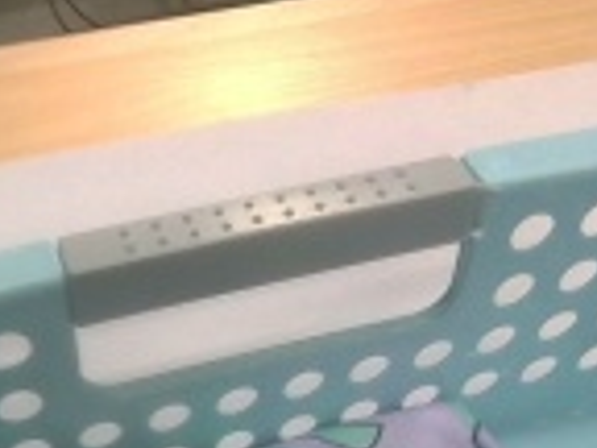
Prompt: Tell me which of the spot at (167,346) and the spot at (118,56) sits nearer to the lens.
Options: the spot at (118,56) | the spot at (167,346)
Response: the spot at (167,346)

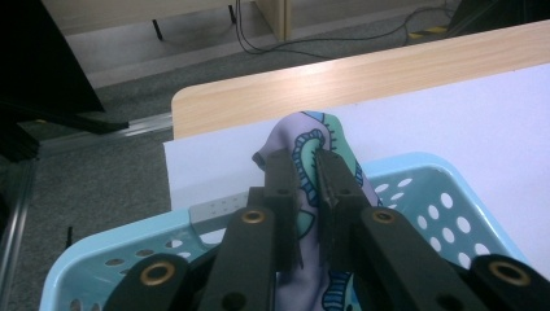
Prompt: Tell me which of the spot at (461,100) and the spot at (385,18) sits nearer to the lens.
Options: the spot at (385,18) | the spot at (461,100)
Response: the spot at (461,100)

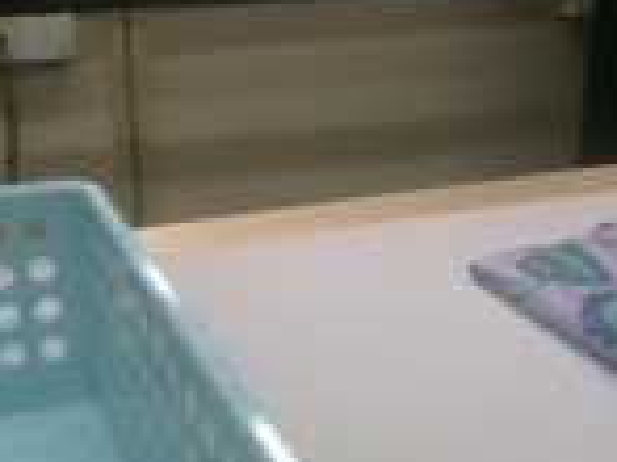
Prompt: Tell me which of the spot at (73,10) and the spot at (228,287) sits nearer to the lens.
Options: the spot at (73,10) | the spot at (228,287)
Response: the spot at (228,287)

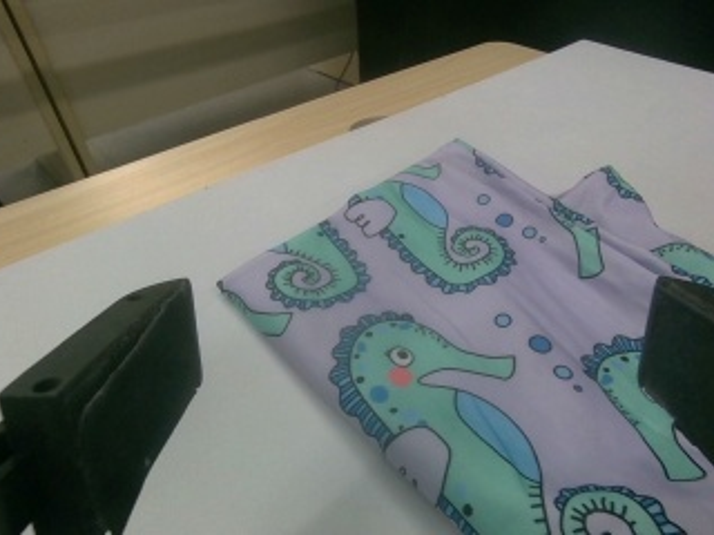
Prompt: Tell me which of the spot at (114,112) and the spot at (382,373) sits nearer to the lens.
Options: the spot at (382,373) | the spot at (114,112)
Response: the spot at (382,373)

